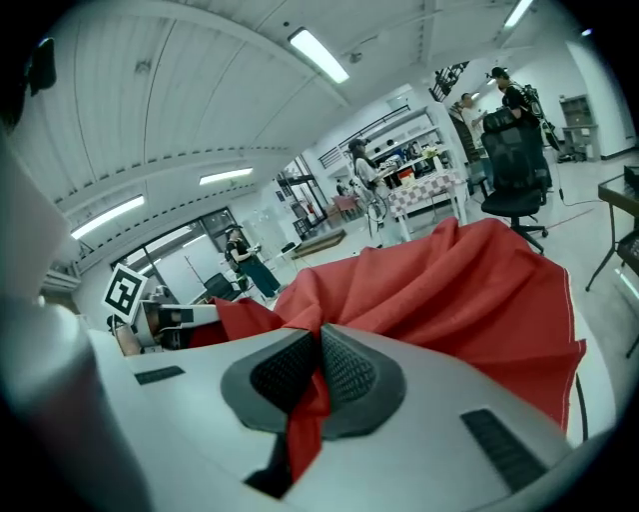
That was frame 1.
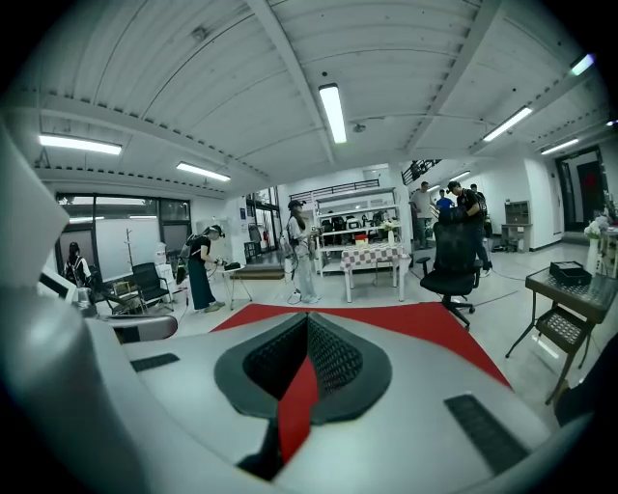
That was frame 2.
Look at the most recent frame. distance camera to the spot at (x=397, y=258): 1.65 meters.
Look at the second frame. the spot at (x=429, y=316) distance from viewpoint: 0.34 meters.
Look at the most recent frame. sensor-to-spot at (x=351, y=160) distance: 3.32 meters.
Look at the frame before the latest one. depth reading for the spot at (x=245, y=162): 2.96 meters.
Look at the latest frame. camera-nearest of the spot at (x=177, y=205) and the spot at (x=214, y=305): The spot at (x=214, y=305).
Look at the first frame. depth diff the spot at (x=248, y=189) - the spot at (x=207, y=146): 2.60 meters.
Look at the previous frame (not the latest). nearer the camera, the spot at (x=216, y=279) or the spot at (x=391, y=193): The spot at (x=391, y=193).
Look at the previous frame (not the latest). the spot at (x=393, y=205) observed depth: 1.64 meters.
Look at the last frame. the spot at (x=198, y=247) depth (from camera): 2.02 meters.
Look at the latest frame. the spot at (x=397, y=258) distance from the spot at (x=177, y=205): 5.14 meters.
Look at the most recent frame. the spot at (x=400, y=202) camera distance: 2.90 meters.
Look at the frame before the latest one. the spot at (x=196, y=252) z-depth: 3.23 meters.
